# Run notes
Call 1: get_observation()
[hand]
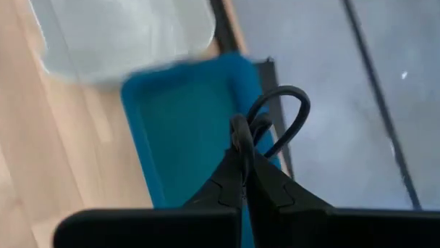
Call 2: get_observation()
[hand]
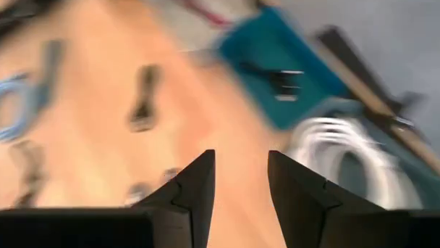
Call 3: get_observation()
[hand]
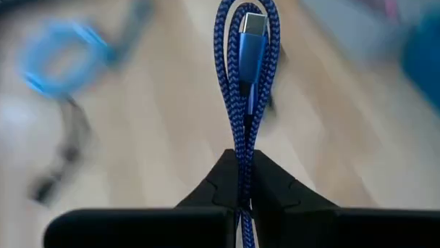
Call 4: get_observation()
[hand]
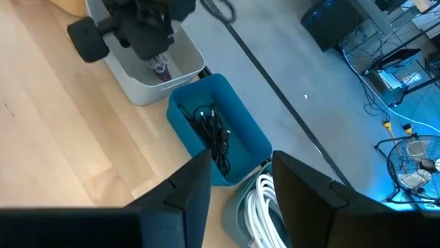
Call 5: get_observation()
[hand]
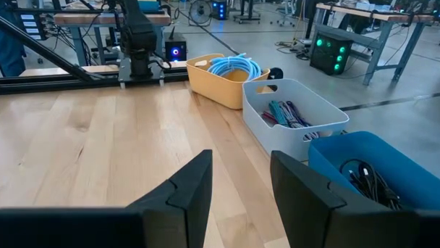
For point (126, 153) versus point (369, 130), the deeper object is point (369, 130).
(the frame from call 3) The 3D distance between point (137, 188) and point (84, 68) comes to 22.5 cm.
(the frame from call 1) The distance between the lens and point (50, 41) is 23.9 cm.
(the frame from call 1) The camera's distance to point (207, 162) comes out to 27.6 cm.
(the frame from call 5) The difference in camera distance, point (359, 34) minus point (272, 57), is -88.4 cm.
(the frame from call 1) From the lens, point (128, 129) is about 25.6 cm away.
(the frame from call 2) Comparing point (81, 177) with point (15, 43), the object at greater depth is point (15, 43).
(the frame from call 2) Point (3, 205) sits 49.0 cm from the camera.
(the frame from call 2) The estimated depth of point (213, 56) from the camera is 45.3 cm.
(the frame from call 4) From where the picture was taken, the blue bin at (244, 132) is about 47.7 cm away.
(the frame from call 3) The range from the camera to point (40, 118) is 36.2 cm.
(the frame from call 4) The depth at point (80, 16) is 43.5 cm.
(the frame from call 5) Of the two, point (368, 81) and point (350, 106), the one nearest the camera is point (350, 106).
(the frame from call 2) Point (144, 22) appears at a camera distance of 51.0 cm.
